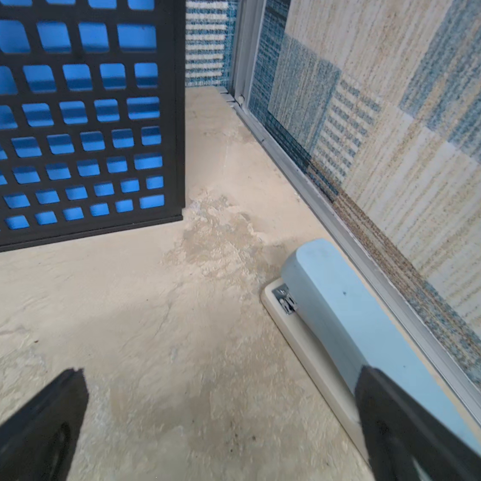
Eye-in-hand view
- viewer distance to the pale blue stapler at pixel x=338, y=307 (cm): 18.3
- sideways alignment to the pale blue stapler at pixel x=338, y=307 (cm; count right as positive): +7.4
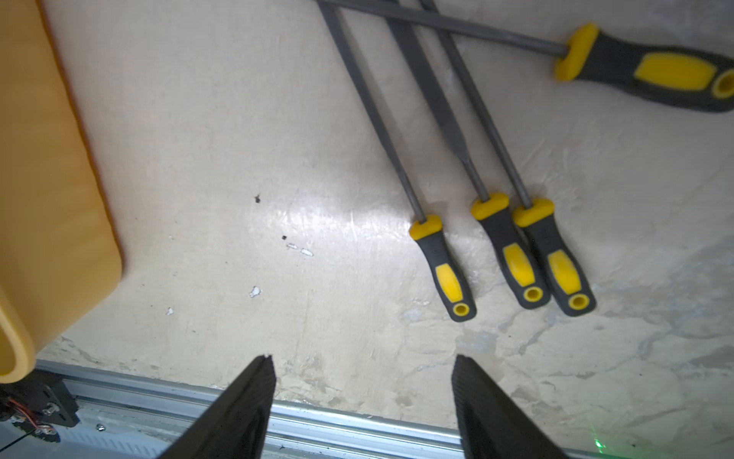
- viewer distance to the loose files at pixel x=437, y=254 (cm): 13.2
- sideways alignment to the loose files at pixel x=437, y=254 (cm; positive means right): +3.7
